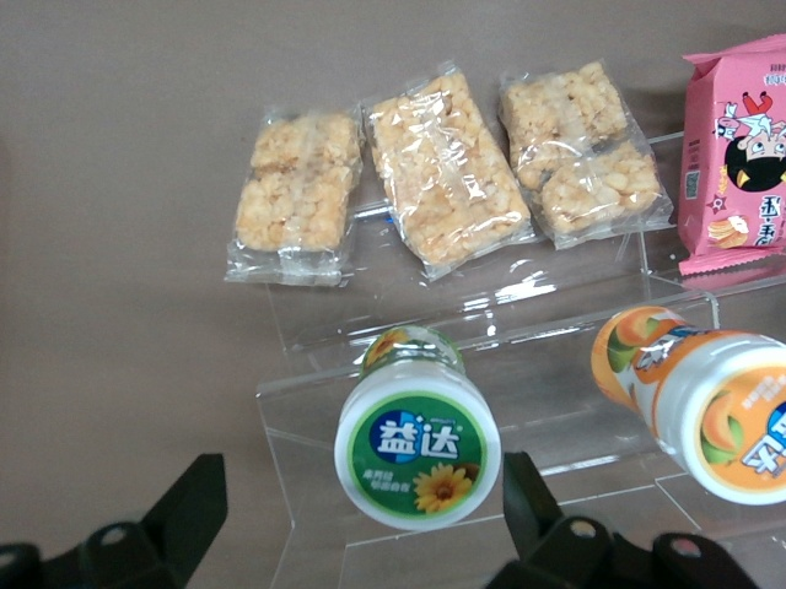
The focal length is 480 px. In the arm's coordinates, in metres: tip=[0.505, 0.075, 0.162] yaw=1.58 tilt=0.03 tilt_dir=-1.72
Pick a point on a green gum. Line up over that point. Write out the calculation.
Green gum: at (415, 439)
Going straight down, the gripper lands at: (368, 457)
Error right in the picture ≈ 0.015 m
Error up in the picture ≈ 0.007 m
Picture right, in the arm's axes = (cos(yaw), sin(yaw)) = (cos(1.58), sin(1.58)) = (-0.009, 1.000)
Picture up, in the arm's axes = (-sin(yaw), cos(yaw)) = (-1.000, -0.009)
Move = error right × picture right + error up × picture up = 0.015 × (-0.009, 1.000) + 0.007 × (-1.000, -0.009) = (-0.007, 0.015) m
Target = tip + move = (0.505, 0.075) + (-0.007, 0.015) = (0.498, 0.090) m
Distance to move = √((-0.007)² + 0.015²) = 0.017 m
Lined up to begin with (within 0.02 m)? 0.017 < 0.02, so yes
